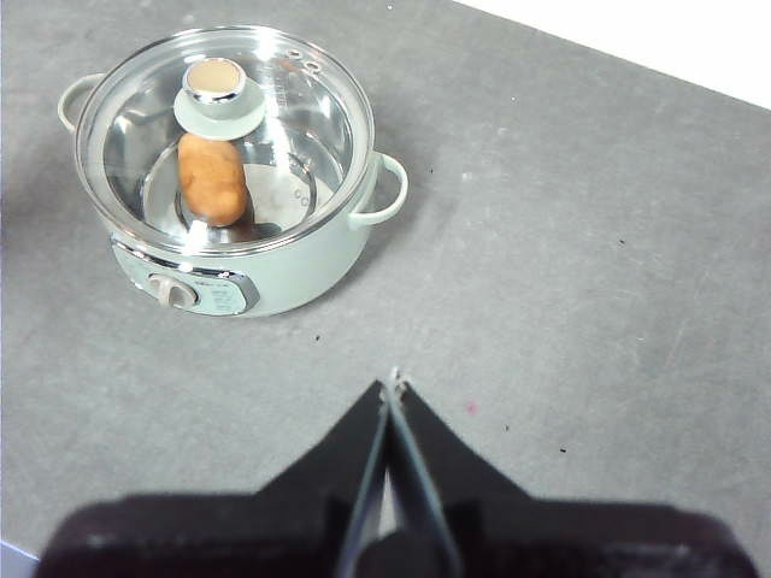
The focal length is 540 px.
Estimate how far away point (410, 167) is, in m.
0.624
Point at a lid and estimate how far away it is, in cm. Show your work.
Position in the image: (255, 87)
Opposite edges: (76, 140), (372, 140)
Size in pixels = 372 - 76 = 296 px
Real size ≈ 22.6 cm
Distance = focal length * real size / size in pixels = 540 * 22.6 / 296 = 41.2 cm
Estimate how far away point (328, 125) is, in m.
0.507
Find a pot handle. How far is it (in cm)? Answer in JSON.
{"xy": [65, 99], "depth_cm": 45.7}
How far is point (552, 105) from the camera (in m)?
0.684
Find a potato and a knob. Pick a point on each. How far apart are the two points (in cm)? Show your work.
Potato: pixel (212, 180), depth ≈ 45.6 cm
Knob: pixel (172, 294), depth ≈ 43.3 cm
Difference across the image ≈ 9.9 cm
Depth difference = 45.6 - 43.3 = 2.3 cm
Total distance = sqrt(difference across the image^2 + depth difference^2) = sqrt(9.9^2 + 2.3^2) = 10.2 cm
